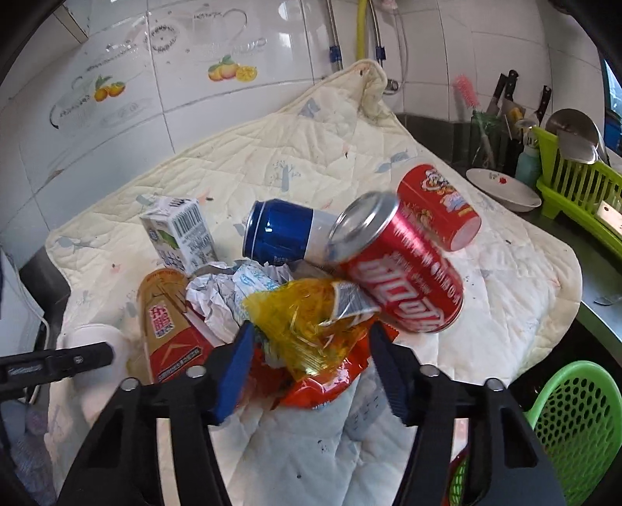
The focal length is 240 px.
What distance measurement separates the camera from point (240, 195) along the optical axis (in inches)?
15.30

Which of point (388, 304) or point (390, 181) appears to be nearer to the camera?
point (388, 304)

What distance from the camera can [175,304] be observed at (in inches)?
6.38

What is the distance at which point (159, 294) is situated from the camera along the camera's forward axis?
0.173m

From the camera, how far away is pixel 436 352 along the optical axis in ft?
0.567

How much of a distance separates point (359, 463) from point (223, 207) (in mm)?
392

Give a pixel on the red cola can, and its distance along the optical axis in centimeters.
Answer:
(404, 273), 13.8 centimeters

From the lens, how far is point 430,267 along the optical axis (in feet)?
0.463

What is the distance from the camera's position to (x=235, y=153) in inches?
15.67

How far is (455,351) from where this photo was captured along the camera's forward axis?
16.9 cm

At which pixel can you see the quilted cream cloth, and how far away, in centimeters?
[505,304], 18.8 centimeters

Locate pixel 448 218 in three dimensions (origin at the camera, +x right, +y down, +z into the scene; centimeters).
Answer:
(15.7, -5.3, 23.8)

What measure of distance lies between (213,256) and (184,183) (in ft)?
0.744

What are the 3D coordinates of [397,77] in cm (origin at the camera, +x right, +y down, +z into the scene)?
(25.0, -54.1, 50.0)

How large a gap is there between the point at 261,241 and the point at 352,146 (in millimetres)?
332

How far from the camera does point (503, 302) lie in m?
0.190

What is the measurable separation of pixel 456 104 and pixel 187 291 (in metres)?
0.750

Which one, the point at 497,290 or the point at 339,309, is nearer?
the point at 339,309

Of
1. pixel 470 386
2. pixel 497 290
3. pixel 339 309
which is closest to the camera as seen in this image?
pixel 470 386
